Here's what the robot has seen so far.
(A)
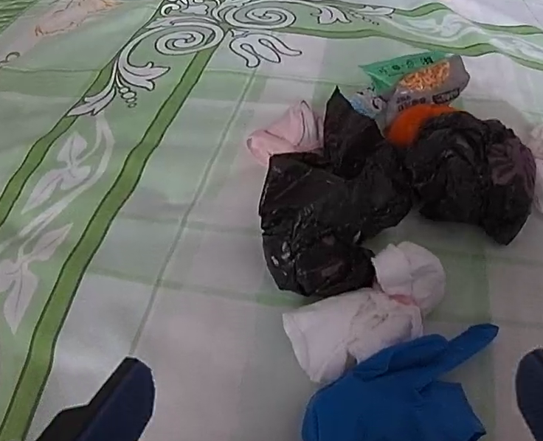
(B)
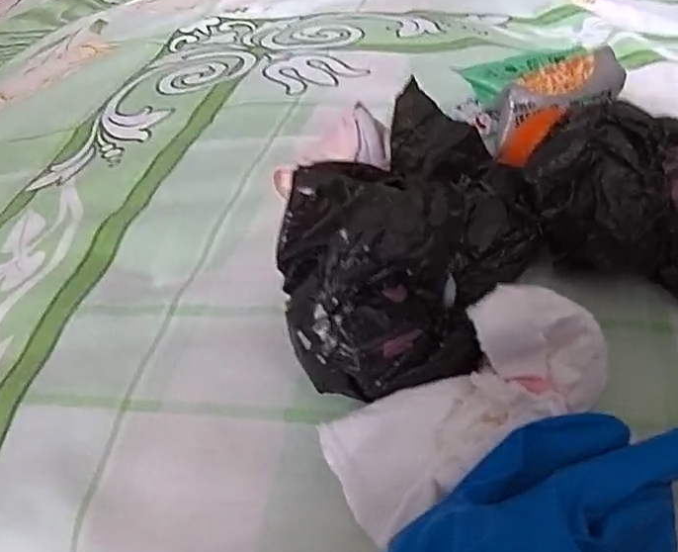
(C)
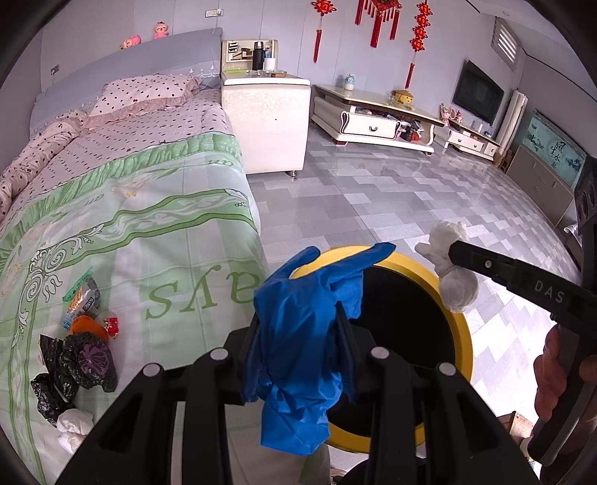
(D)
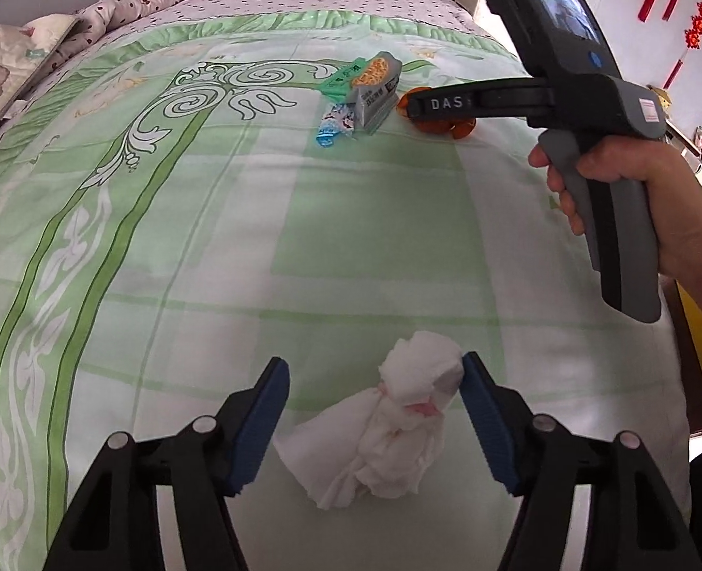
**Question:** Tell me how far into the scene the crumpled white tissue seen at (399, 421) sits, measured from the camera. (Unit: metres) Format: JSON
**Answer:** {"answer_m": 0.103}

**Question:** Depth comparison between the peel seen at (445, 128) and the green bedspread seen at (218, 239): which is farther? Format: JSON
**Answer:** {"answer": "peel"}

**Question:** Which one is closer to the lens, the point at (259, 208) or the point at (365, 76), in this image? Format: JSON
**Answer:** {"answer": "point at (259, 208)"}

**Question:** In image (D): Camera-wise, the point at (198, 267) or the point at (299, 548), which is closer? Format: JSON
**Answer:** {"answer": "point at (299, 548)"}

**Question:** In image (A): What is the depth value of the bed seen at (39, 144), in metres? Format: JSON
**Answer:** {"answer_m": 0.318}

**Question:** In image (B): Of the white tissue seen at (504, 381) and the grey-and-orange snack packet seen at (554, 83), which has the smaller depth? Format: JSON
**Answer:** {"answer": "white tissue"}

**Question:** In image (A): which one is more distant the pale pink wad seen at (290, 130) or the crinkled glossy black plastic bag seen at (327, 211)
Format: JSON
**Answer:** {"answer": "pale pink wad"}

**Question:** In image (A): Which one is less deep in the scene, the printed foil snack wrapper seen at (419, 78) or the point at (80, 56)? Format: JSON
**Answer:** {"answer": "printed foil snack wrapper seen at (419, 78)"}

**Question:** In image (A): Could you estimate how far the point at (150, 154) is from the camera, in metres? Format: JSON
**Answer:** {"answer_m": 0.309}

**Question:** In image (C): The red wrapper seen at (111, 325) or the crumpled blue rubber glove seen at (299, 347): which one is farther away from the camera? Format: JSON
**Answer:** {"answer": "red wrapper"}

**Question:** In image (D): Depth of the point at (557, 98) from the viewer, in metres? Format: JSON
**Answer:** {"answer_m": 0.102}

